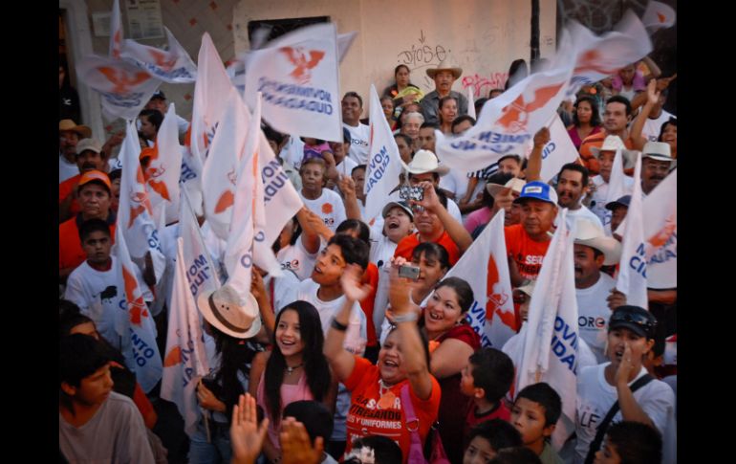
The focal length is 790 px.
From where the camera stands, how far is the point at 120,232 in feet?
16.6

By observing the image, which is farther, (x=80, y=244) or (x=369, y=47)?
(x=369, y=47)

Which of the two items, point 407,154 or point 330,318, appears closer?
point 330,318

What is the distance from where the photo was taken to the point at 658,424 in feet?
12.5

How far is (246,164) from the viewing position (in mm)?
4449

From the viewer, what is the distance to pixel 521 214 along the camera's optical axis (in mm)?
5219

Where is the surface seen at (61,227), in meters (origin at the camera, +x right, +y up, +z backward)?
(-2.31, 0.04, -5.95)

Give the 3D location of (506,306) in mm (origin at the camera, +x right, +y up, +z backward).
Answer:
(827, -446, -4734)

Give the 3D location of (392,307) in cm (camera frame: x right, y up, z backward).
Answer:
(12, -37, -384)

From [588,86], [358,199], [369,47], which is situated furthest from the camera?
[369,47]

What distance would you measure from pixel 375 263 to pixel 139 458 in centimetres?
238

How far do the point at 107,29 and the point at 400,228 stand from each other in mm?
8203

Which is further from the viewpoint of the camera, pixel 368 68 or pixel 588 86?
pixel 368 68

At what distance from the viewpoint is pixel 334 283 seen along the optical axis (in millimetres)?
4750

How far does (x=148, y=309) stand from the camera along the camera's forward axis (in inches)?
213

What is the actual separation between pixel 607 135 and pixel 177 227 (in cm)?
408

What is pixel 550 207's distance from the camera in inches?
200

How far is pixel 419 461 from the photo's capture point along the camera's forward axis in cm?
379

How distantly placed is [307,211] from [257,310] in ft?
4.10

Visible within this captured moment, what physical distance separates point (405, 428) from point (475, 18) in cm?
992

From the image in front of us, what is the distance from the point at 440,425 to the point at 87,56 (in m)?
4.19

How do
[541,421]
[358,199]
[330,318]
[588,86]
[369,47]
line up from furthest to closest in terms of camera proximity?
[369,47]
[588,86]
[358,199]
[330,318]
[541,421]

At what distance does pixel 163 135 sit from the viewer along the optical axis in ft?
20.8
